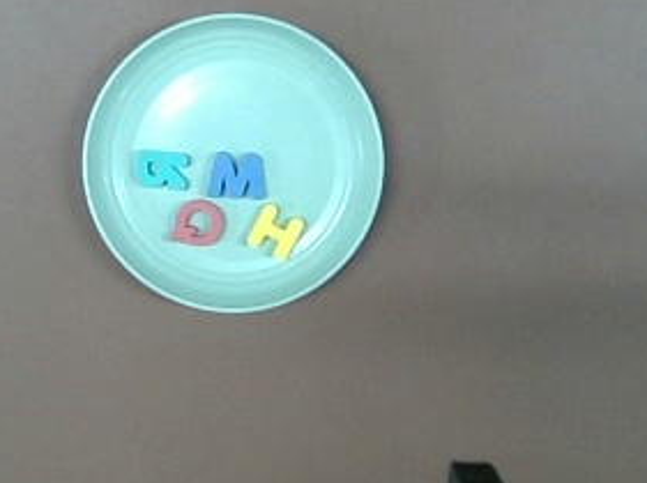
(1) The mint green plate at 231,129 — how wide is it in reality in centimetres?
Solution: 19.8 cm
